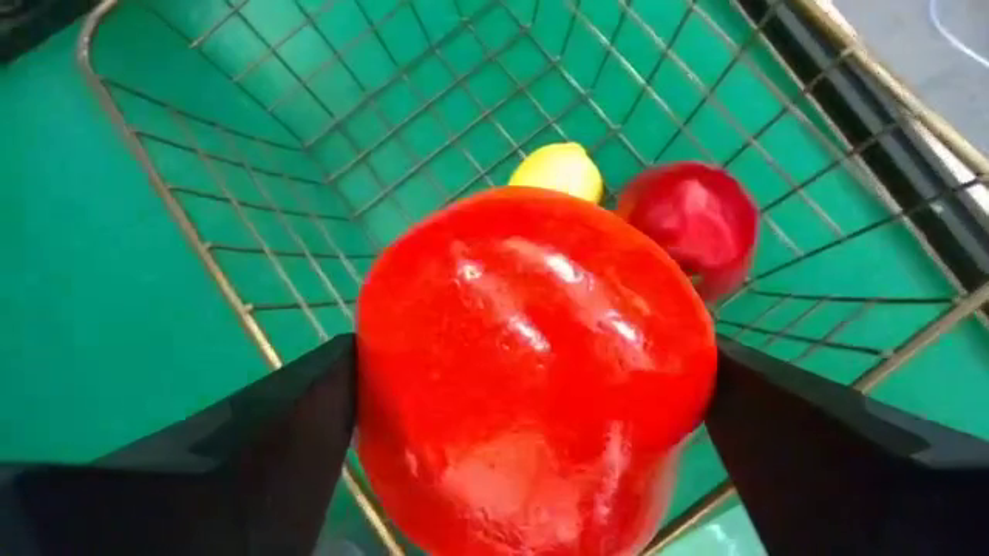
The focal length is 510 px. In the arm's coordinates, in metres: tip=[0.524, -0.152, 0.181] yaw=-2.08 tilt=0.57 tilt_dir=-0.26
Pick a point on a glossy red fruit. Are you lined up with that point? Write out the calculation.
Glossy red fruit: pixel (532, 363)
Spot straight below the gripper: (542, 363)
Gap right in the picture ≈ 0.000 m
Gap up in the picture ≈ -0.001 m
Picture right, in the arm's axes = (cos(yaw), sin(yaw)) = (cos(-2.08), sin(-2.08)) = (-0.487, -0.873)
Picture up, in the arm's axes = (-sin(yaw), cos(yaw)) = (0.873, -0.487)
Move = gap right * picture right + gap up * picture up = 0.000 * (-0.487, -0.873) + (-0.001) * (0.873, -0.487) = (-0.001, 0.000) m
Target = tip + move = (0.524, -0.152) + (-0.001, 0.000) = (0.523, -0.152) m
Distance to move = sqrt((-0.001)^2 + 0.000^2) = 0.001 m
Lined up (within 0.02 m)? 0.001 < 0.02, so yes
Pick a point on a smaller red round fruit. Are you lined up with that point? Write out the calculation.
Smaller red round fruit: pixel (691, 220)
Spot straight below the gripper: (542, 363)
Gap right in the picture ≈ 0.058 m
Gap up in the picture ≈ 0.063 m
Picture right, in the arm's axes = (cos(yaw), sin(yaw)) = (cos(-2.08), sin(-2.08)) = (-0.487, -0.873)
Picture up, in the arm's axes = (-sin(yaw), cos(yaw)) = (0.873, -0.487)
Move = gap right * picture right + gap up * picture up = 0.058 * (-0.487, -0.873) + 0.063 * (0.873, -0.487) = (0.027, -0.081) m
Target = tip + move = (0.524, -0.152) + (0.027, -0.081) = (0.551, -0.233) m
Distance to move = sqrt(0.027^2 + (-0.081)^2) = 0.085 m
Lined up (within 0.02 m)? 0.085 >= 0.02, so no
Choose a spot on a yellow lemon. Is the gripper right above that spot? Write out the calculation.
Yellow lemon: pixel (558, 170)
Spot straight below the gripper: (542, 363)
Gap right in the picture ≈ 0.001 m
Gap up in the picture ≈ 0.095 m
Picture right, in the arm's axes = (cos(yaw), sin(yaw)) = (cos(-2.08), sin(-2.08)) = (-0.487, -0.873)
Picture up, in the arm's axes = (-sin(yaw), cos(yaw)) = (0.873, -0.487)
Move = gap right * picture right + gap up * picture up = 0.001 * (-0.487, -0.873) + 0.095 * (0.873, -0.487) = (0.082, -0.047) m
Target = tip + move = (0.524, -0.152) + (0.082, -0.047) = (0.606, -0.199) m
Distance to move = sqrt(0.082^2 + (-0.047)^2) = 0.095 m
Lined up (within 0.02 m)? 0.095 >= 0.02, so no
